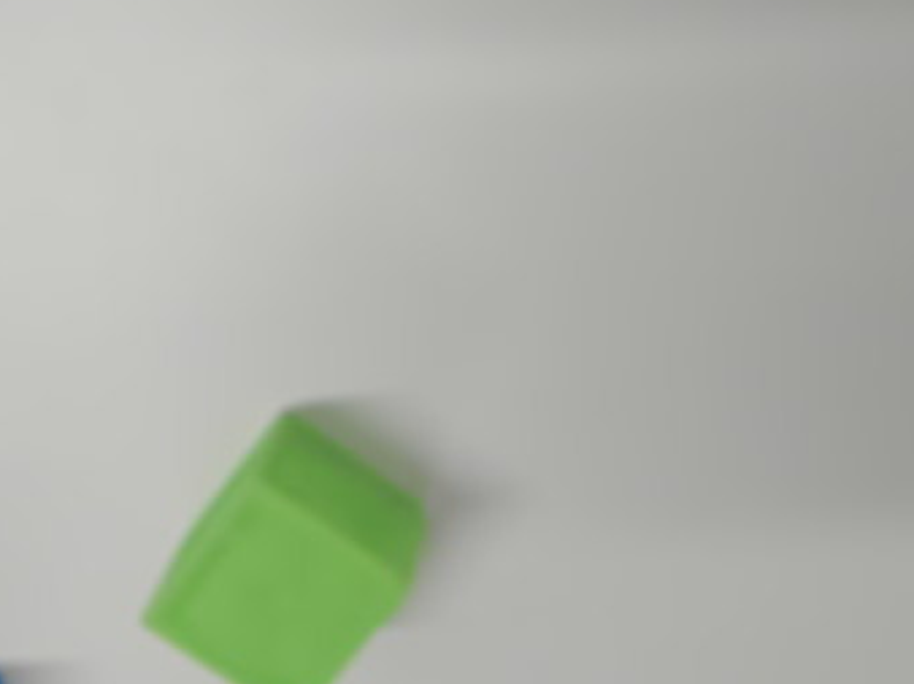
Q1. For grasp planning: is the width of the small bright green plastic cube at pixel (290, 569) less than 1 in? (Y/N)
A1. N.

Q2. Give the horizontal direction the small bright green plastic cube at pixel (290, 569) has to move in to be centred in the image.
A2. Right.

